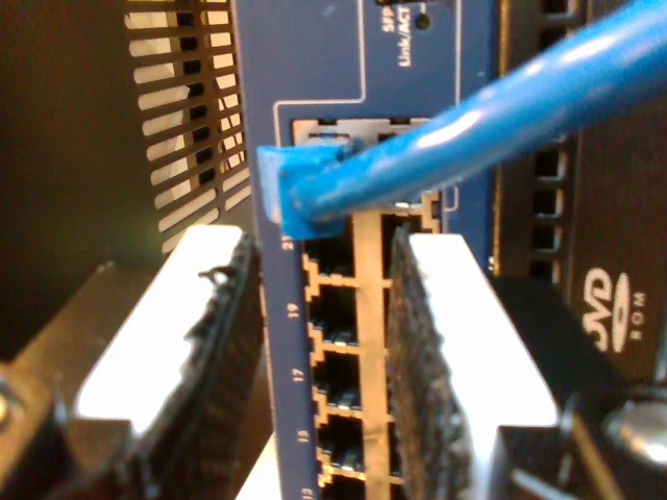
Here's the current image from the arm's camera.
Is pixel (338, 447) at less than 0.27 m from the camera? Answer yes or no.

Yes

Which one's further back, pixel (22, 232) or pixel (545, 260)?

I'd go with pixel (22, 232).

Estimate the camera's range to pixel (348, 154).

0.105 m, roughly.

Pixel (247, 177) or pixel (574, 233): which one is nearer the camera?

Pixel (574, 233), I think.

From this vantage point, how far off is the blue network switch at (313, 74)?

Depth: 0.104 m.

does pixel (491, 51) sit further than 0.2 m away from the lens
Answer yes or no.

No

